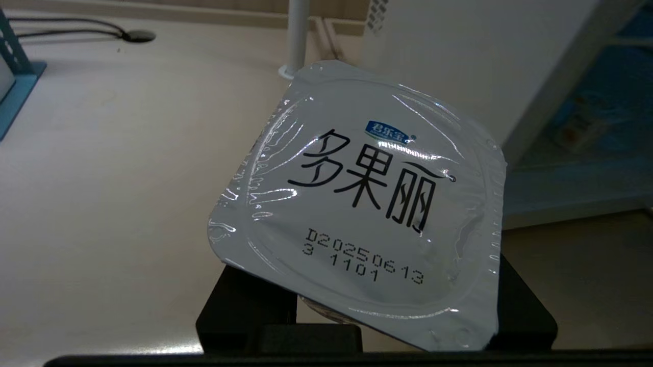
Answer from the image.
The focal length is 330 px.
Input: Pixel column 67, row 38 — depth? (Unit: cm)
Output: 51.1 cm or so.
Input: Let me know the depth of pixel column 107, row 135. (Unit: cm)
Output: That's 38.9 cm.
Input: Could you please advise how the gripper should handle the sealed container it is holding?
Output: Grip gently, avoiding puncturing the lid.
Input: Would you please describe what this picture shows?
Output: A sealed container with a shiny foil lid printed with Chinese characters and a date code is held by a black gripper above a pale surface, with cables and a bluish object in the background.
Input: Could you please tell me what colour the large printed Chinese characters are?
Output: The large printed characters are black.
Input: From this vantage point, how far off is the spot located at column 458, row 56? (Unit: cm)
Output: Approximately 31.3 cm.
Input: Which object lies further away from the lens, pixel column 91, row 134 or pixel column 604, row 329?
Output: Looks like pixel column 91, row 134.
